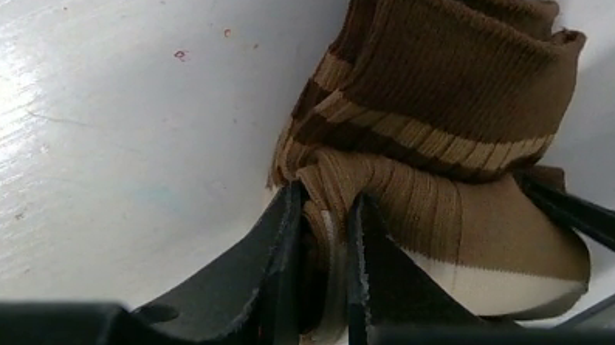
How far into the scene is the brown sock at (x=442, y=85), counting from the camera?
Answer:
14.7 cm
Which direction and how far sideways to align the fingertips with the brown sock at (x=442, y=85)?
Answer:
right 2.7 cm
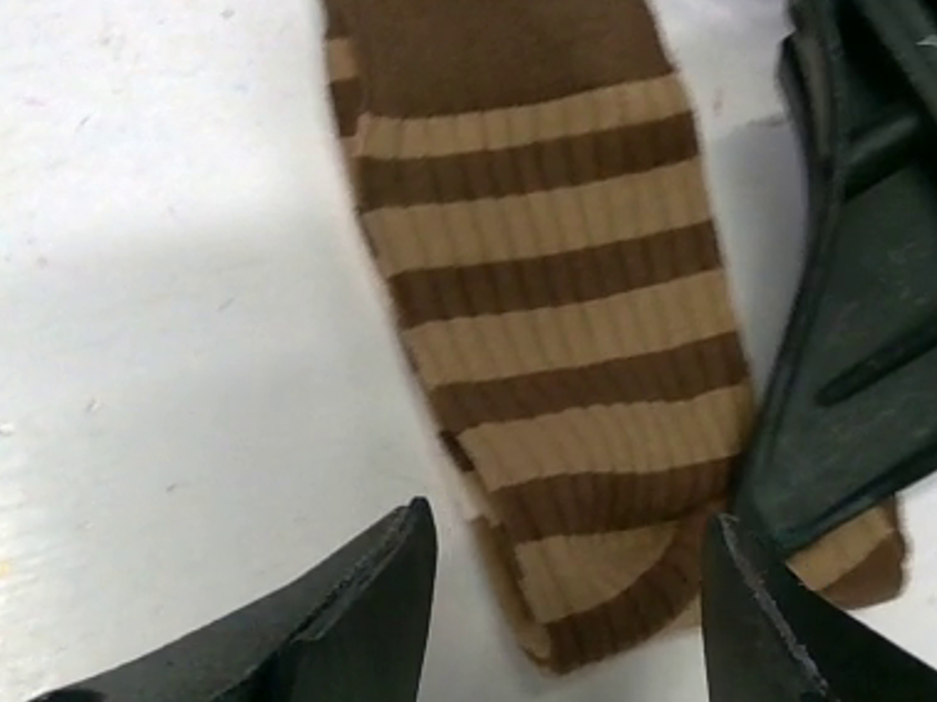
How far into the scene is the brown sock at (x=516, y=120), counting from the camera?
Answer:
20.0 cm
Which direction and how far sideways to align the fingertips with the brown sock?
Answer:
left 1.3 cm
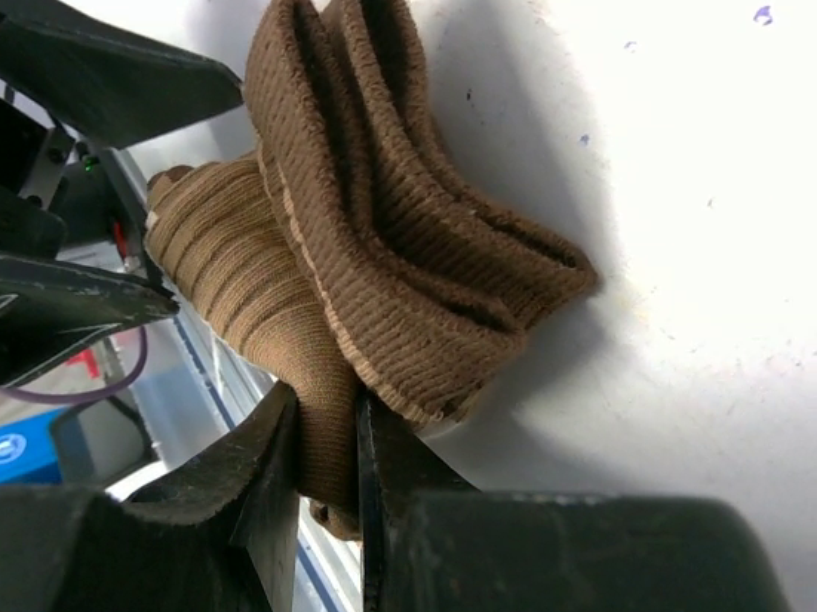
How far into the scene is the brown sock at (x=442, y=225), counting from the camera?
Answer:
9.0 cm
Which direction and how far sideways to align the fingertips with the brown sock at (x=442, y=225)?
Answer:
right 1.9 cm
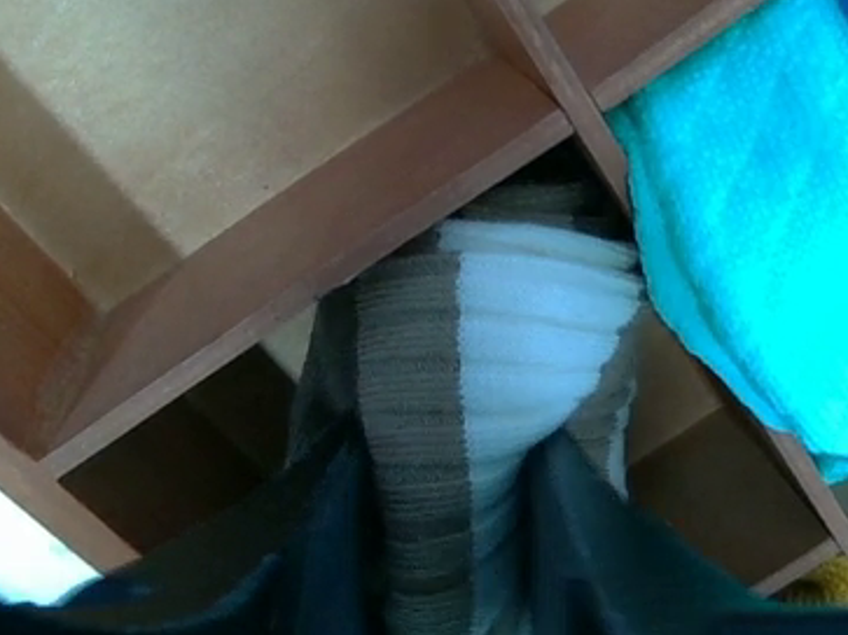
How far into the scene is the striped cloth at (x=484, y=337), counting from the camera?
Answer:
12.1 cm
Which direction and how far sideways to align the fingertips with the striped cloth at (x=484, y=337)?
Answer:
right 0.5 cm
